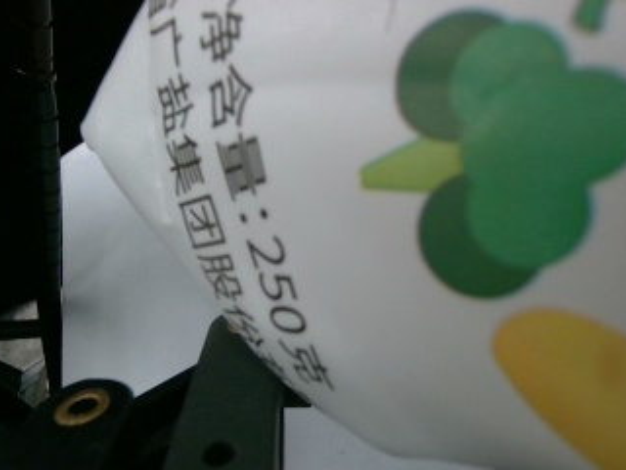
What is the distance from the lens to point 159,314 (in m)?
0.196

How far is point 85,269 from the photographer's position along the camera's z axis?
24.6 centimetres

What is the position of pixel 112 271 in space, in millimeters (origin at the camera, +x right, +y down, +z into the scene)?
(-108, 20, 233)

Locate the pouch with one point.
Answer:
[503, 226]

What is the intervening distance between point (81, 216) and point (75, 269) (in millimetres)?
51

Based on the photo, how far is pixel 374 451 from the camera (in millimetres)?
123

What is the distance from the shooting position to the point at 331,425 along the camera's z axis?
0.133 metres

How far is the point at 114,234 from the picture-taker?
0.839 ft

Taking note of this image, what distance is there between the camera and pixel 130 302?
0.210 m

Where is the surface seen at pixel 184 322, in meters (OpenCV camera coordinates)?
(-0.056, 0.038, 0.187)

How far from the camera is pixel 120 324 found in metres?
0.203

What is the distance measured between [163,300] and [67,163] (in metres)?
0.214

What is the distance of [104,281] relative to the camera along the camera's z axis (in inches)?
9.05
